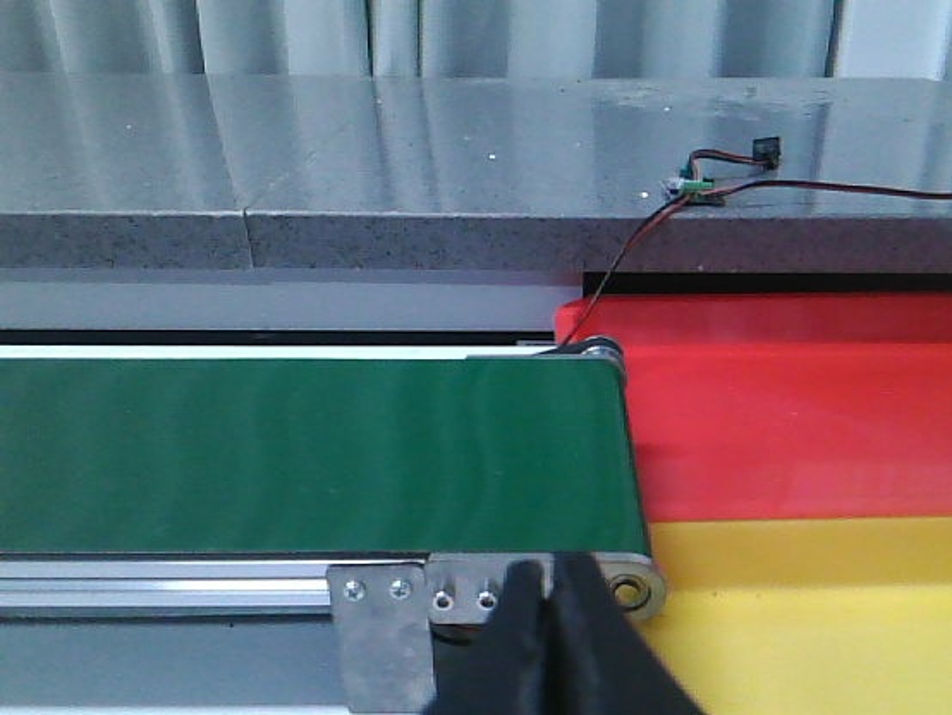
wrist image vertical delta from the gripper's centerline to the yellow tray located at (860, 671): down: 14.5 cm
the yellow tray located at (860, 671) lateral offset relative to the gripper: right: 11.7 cm
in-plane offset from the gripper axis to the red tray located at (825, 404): right: 16.4 cm, then down: 11.6 cm
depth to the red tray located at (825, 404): 51.2 cm
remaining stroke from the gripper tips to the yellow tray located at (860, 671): 17.4 cm
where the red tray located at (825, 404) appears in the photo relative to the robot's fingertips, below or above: above
